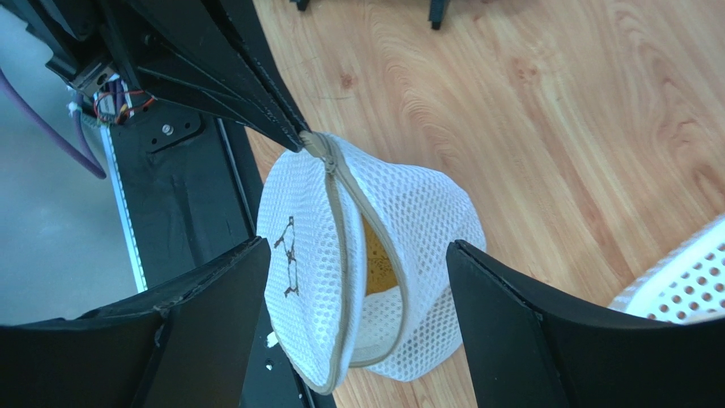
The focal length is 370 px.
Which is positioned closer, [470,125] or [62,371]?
[62,371]

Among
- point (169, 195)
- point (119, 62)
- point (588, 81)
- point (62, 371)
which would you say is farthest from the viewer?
point (169, 195)

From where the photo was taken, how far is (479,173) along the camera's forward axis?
33.2 centimetres

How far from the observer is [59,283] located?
0.384 metres

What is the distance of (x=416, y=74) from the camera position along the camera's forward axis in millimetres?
358

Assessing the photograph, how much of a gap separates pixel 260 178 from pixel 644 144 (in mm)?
351

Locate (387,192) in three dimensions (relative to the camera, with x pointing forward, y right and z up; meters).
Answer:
(0.189, 0.015, 0.005)

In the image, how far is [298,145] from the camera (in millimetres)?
186

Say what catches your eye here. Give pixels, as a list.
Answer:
- bra (377, 255)

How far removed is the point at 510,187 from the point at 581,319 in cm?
27.7

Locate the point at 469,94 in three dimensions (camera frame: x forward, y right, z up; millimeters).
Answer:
(346, 106, 103)

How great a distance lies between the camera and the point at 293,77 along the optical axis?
38.1 cm

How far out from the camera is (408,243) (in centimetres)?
19.4

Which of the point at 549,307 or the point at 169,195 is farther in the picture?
the point at 169,195

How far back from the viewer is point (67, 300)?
0.378 m

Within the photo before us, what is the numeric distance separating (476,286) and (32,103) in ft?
1.795

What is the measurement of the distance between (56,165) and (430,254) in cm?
43.7

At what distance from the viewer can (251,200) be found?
14.45 inches
